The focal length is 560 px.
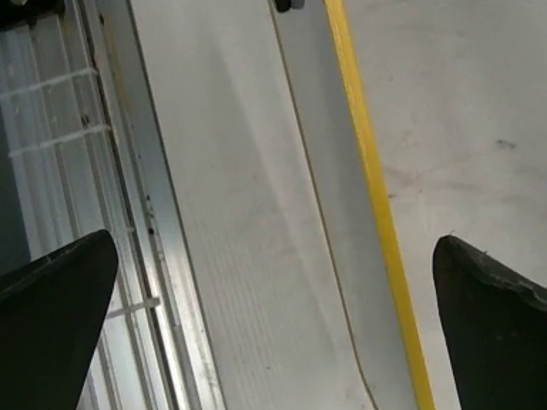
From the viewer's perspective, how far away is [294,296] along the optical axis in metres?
0.460

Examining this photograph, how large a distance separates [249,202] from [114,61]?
0.183 metres

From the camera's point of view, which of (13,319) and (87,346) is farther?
(87,346)

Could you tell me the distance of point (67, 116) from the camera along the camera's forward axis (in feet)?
1.663

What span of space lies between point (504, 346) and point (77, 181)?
1.500 ft

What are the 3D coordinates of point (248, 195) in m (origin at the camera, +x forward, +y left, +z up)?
(0.473, 0.021, 0.008)

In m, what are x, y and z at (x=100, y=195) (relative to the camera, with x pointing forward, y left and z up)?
(0.497, 0.152, 0.008)

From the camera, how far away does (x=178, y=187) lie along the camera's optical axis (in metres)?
0.482

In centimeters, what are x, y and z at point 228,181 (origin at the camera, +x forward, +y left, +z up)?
(47.6, 3.8, 2.0)

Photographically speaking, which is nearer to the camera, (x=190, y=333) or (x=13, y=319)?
(x=13, y=319)

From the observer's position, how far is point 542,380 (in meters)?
0.085

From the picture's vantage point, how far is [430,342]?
440 millimetres

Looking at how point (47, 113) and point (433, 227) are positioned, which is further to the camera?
point (47, 113)

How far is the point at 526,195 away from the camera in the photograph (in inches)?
17.20

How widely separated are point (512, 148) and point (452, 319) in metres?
0.350

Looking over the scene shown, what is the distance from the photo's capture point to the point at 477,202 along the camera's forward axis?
1.452 feet

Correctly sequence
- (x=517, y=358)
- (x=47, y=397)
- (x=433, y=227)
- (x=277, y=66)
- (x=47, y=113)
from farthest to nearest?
(x=47, y=113), (x=277, y=66), (x=433, y=227), (x=47, y=397), (x=517, y=358)

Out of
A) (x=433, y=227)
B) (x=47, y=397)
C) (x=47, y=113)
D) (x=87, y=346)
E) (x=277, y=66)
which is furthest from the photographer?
(x=47, y=113)

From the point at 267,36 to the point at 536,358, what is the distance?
0.432 meters

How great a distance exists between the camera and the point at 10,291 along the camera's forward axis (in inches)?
4.09

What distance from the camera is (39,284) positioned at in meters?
0.111

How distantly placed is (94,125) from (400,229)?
28.3 cm
